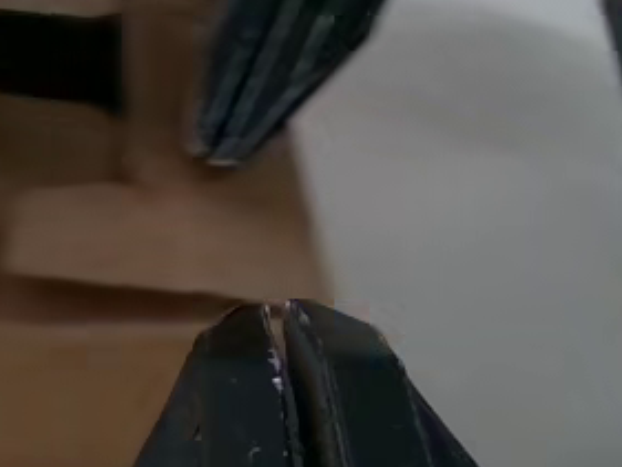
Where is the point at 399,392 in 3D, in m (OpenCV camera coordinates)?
(0.007, 0.013, 0.074)

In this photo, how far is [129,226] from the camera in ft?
0.436

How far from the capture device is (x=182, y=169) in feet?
0.479

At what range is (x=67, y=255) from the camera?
0.412ft

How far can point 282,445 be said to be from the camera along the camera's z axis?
0.067 meters

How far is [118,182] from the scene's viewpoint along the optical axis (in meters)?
0.142

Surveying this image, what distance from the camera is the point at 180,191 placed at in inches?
5.60

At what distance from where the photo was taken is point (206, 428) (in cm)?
6.9

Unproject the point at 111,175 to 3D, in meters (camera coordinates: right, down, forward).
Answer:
(-0.034, -0.010, 0.148)

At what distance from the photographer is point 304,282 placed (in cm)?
13.1

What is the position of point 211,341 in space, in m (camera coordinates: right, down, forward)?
(-0.010, 0.010, 0.083)

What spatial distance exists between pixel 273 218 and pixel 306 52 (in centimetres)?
2.8

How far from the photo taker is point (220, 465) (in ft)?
0.211

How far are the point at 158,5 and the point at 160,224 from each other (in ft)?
0.182
